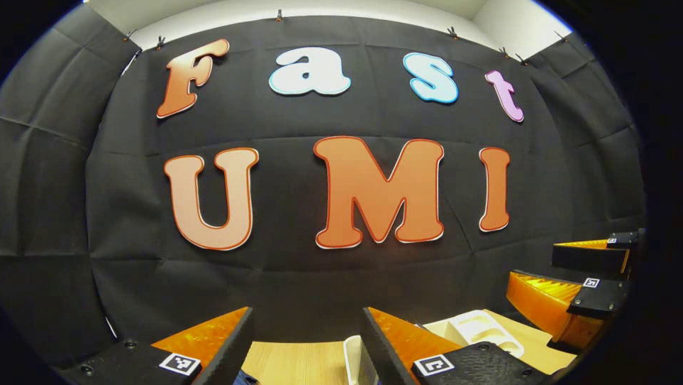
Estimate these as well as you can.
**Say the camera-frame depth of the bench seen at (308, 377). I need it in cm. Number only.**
41.6

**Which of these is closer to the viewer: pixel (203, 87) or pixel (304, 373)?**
pixel (304, 373)

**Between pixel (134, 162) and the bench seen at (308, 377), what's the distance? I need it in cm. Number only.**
93.3

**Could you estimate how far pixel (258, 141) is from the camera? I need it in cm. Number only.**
58.1

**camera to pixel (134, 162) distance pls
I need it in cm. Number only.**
50.8

